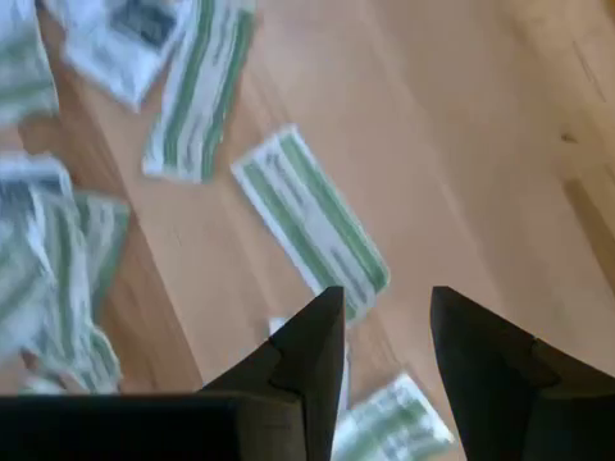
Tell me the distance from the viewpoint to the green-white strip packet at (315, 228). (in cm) Around 18.2 cm.
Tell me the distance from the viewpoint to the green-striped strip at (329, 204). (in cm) Around 18.1 cm.
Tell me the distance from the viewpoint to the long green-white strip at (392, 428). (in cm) Around 17.4 cm.
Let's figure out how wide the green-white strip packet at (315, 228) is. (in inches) Around 1.3 in.
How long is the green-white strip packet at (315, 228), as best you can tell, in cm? Around 8.5 cm.
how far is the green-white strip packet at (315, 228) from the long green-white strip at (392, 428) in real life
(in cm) Around 9.1 cm.
